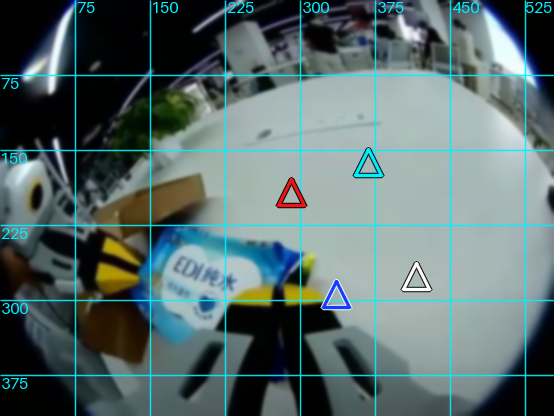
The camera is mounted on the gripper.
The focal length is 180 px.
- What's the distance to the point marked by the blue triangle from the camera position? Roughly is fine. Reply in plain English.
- The camera is 128 mm from the point marked by the blue triangle.
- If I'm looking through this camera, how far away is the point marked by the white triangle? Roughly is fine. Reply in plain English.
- The point marked by the white triangle sits about 107 mm away.
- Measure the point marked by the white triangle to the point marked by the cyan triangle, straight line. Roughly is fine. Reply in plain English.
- ~154 mm
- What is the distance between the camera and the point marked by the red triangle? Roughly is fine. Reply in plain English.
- Its depth is about 228 mm.
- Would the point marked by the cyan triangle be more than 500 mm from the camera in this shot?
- No.
